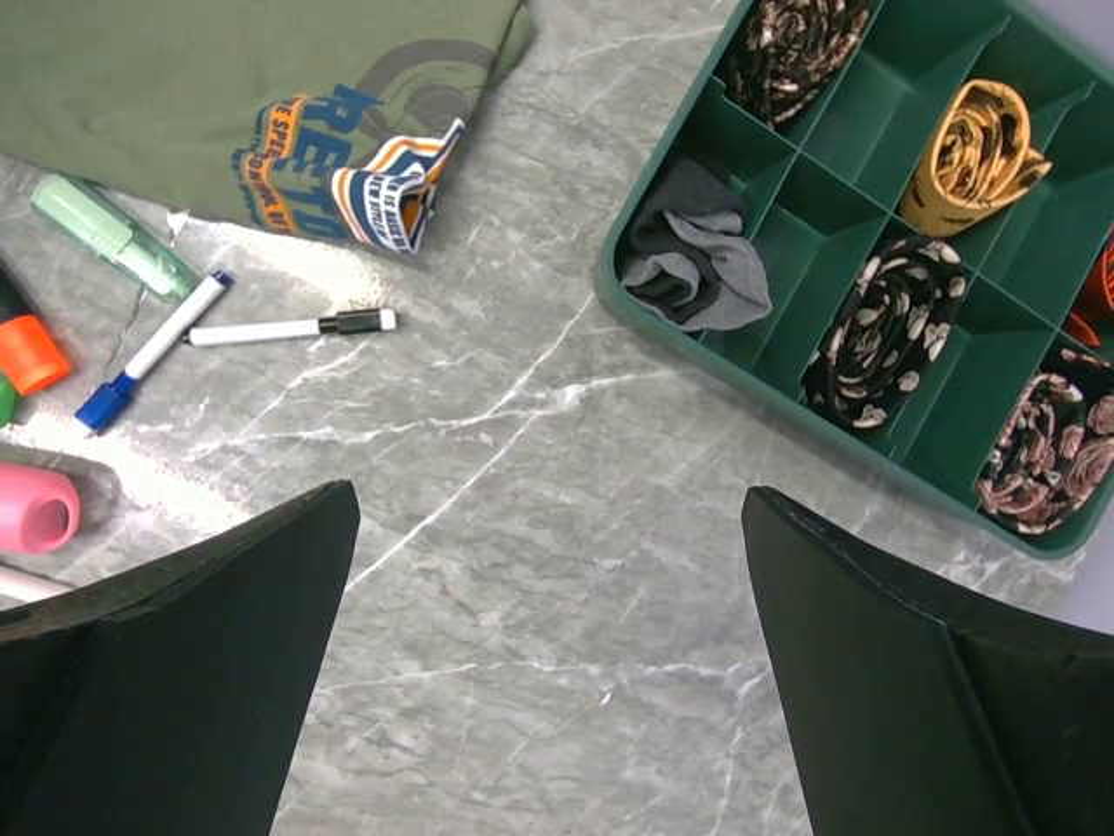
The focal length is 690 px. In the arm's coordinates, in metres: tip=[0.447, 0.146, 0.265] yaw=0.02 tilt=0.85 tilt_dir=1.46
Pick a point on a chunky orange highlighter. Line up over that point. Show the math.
Chunky orange highlighter: pixel (32, 361)
Spot straight below the gripper: (502, 430)
Gap right in the image ≈ -0.238 m
Gap up in the image ≈ 0.038 m
Image right, in the arm's axes = (cos(yaw), sin(yaw)) = (cos(0.02), sin(0.02)) = (1.000, 0.020)
Image up, in the arm's axes = (-sin(yaw), cos(yaw)) = (-0.020, 1.000)
Move = gap right × image right + gap up × image up = -0.238 × (1.000, 0.020) + 0.038 × (-0.020, 1.000) = (-0.239, 0.033) m
Goal = tip + move = (0.447, 0.146) + (-0.239, 0.033) = (0.208, 0.179) m
Distance to move = √((-0.239)² + 0.033²) = 0.241 m
Lined up to begin with (within 0.02 m)? 0.241 ≥ 0.02, so no
